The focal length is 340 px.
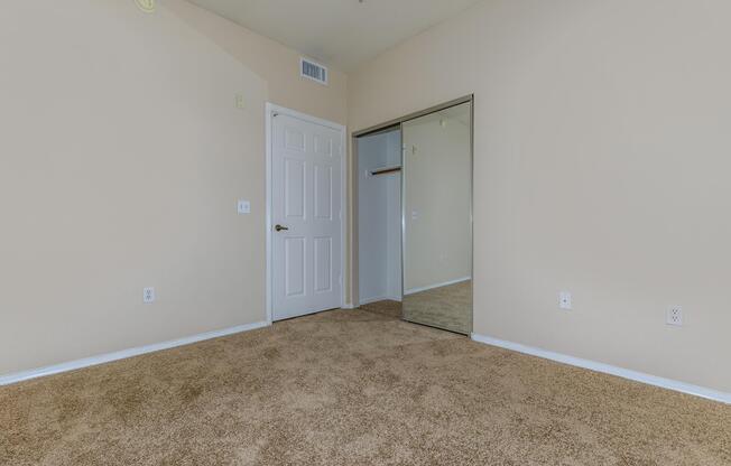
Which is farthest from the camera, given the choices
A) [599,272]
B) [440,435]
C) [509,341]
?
[509,341]

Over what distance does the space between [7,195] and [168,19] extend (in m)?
1.69

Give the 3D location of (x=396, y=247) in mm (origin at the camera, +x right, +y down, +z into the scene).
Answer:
(401, 182, 4426)

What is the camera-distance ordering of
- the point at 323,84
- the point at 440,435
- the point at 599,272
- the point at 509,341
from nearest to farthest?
the point at 440,435, the point at 599,272, the point at 509,341, the point at 323,84

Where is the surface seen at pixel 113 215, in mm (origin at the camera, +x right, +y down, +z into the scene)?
(-1802, -124, 2436)

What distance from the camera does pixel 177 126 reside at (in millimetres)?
2736

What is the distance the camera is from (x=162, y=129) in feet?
8.71

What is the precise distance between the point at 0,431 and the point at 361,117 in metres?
3.63

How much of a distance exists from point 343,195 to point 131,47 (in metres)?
2.29

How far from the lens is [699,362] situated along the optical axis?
1.87 meters

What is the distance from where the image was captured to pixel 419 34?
3.25 m

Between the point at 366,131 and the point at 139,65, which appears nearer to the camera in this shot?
the point at 139,65

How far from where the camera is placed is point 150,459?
1.34 meters

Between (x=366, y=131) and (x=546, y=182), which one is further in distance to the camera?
(x=366, y=131)

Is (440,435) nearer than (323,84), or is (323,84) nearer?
(440,435)

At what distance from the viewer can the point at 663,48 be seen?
1958 millimetres

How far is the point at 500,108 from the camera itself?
105 inches

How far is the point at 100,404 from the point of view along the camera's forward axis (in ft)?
5.82

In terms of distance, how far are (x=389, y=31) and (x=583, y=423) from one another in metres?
3.32

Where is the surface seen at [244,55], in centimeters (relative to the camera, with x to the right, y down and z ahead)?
(-111, -164, 314)

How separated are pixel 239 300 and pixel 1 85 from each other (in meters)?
2.12

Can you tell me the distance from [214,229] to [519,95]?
2699 millimetres

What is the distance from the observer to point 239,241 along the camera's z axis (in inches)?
123
